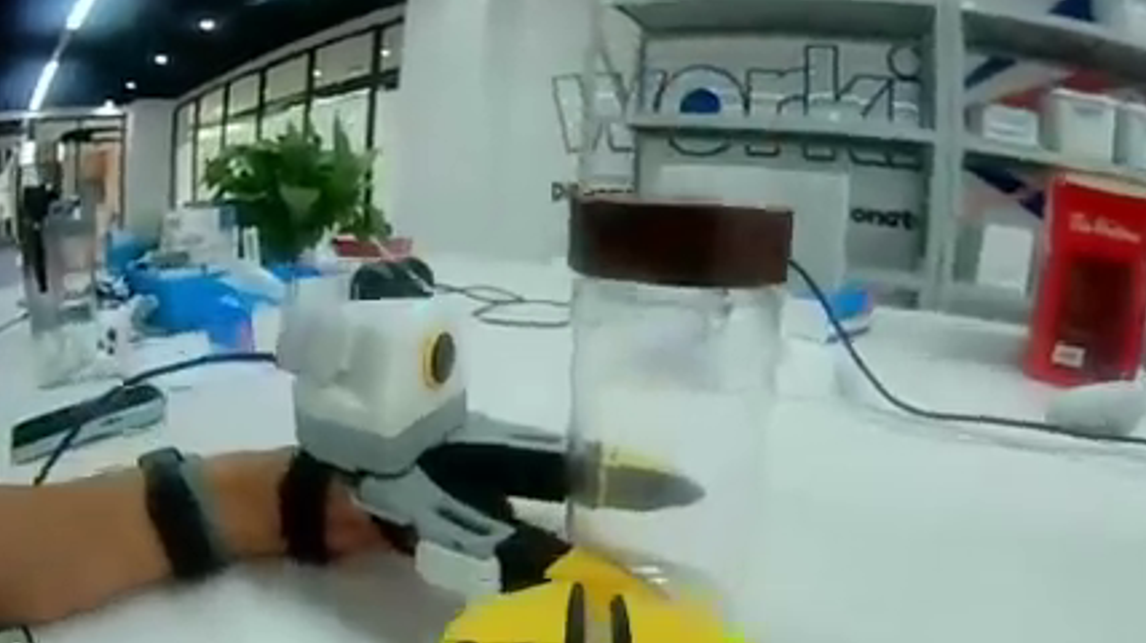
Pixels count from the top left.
[request] Moving from the plant to the round brown lid, does the horizontal pixel coordinate increase?
[reply] yes
[request] If a sensor reports each object's distance from the lens in meters, which reading would be lower, the plant or the round brown lid?
[reply] the round brown lid
[request] To carry something from the round brown lid over to the plant, which direction in the camera image does the arm travel, left or right?
[reply] left
[request] Which would a lidar pulse from the camera bounce back from later: the round brown lid or the plant?
[reply] the plant
